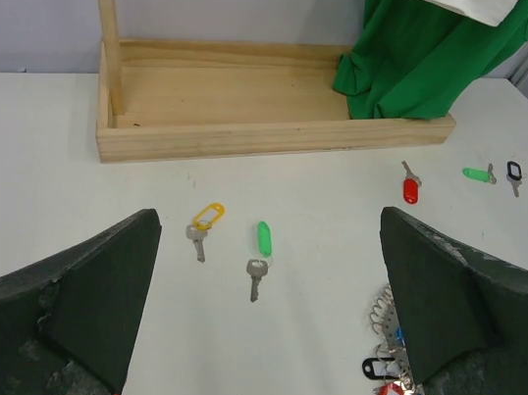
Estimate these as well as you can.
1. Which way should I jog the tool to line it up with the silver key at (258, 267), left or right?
left
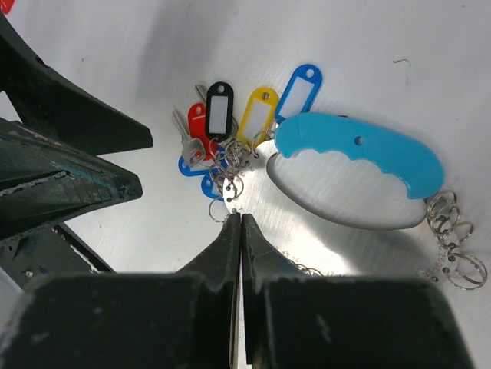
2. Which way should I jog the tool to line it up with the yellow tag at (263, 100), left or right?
right
